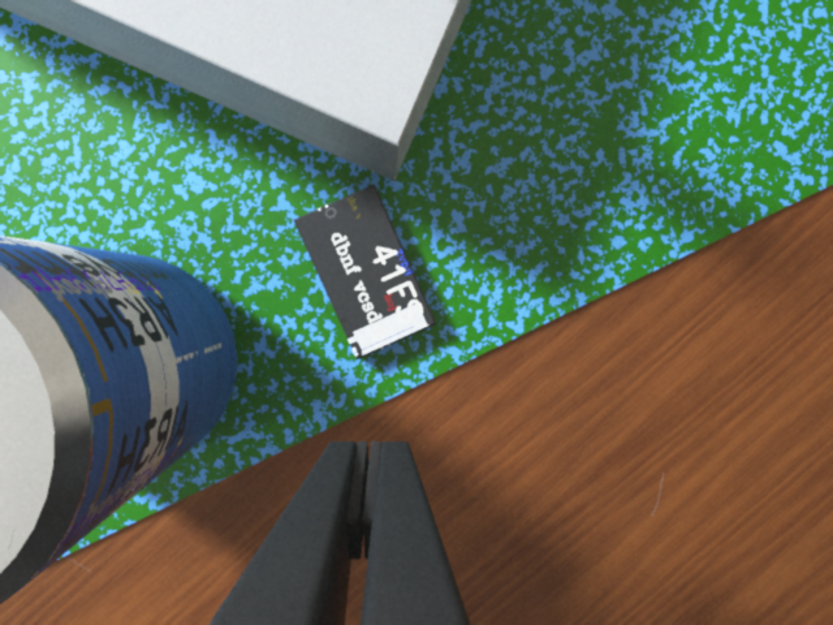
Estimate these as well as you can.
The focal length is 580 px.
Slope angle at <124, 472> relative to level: 90°
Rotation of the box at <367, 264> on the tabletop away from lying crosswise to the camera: 66°
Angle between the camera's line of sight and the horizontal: 86°
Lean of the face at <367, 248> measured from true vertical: 90°
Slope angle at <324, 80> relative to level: 0°
